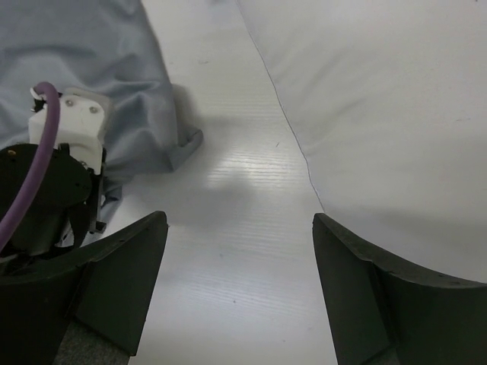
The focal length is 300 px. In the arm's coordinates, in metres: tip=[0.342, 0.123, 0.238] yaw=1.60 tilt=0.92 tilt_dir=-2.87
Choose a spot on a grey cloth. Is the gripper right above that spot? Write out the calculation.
Grey cloth: pixel (97, 46)
Going straight down, the gripper lands at: (303, 199)
Error right in the picture: about -0.300 m
Error up in the picture: about 0.221 m
Picture right, in the arm's axes = (cos(yaw), sin(yaw)) = (cos(1.60), sin(1.60)) = (-0.029, 1.000)
Picture up, in the arm's axes = (-sin(yaw), cos(yaw)) = (-1.000, -0.029)
Move = error right * picture right + error up * picture up = -0.300 * (-0.029, 1.000) + 0.221 * (-1.000, -0.029) = (-0.212, -0.306) m
Goal = tip + move = (0.342, 0.123) + (-0.212, -0.306) = (0.130, -0.183) m
Distance to move = sqrt((-0.212)^2 + (-0.306)^2) = 0.372 m
Lined up (within 0.02 m)? 0.372 >= 0.02, so no
